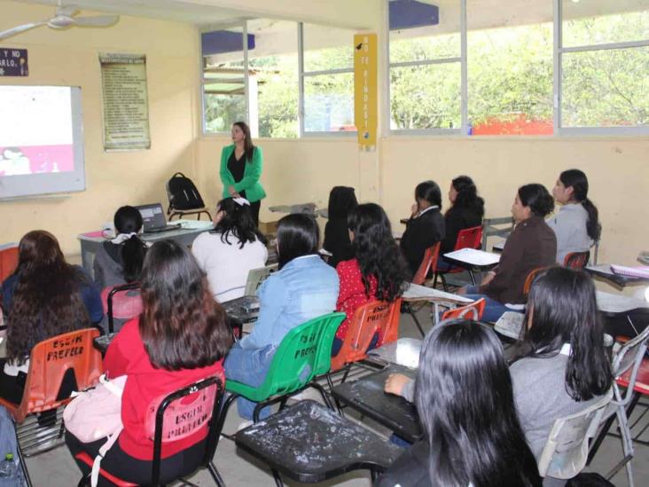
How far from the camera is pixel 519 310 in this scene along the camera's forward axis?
3688 millimetres

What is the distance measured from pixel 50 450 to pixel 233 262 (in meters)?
1.27

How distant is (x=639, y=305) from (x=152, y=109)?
6.77m

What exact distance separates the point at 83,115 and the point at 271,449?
23.0ft

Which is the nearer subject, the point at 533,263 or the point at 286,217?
the point at 286,217

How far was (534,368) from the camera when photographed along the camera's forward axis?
78.2 inches

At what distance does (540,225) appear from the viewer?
393 centimetres

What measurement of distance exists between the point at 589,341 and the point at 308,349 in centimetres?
114

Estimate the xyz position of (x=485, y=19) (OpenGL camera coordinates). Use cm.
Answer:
(148, 205, -647)

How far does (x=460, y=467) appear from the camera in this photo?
1.41 m

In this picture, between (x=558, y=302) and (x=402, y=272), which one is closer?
(x=558, y=302)

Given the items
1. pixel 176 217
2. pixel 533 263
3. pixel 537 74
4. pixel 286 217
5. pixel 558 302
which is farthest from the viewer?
pixel 176 217

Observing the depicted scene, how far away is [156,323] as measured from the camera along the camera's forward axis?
2.19m

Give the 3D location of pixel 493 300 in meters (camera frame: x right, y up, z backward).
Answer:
(0.95, -0.32, -3.97)

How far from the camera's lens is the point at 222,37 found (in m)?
8.86

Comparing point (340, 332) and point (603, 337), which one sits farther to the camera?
point (340, 332)

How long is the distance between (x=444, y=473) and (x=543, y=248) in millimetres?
2679

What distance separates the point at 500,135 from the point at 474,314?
382 centimetres

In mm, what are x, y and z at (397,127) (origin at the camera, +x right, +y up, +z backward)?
(754, 1198, -7273)

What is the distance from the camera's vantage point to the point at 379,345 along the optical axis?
11.0ft

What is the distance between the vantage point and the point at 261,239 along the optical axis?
4004 millimetres

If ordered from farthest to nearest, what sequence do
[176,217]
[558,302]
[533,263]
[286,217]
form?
1. [176,217]
2. [533,263]
3. [286,217]
4. [558,302]

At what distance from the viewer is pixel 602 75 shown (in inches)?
229
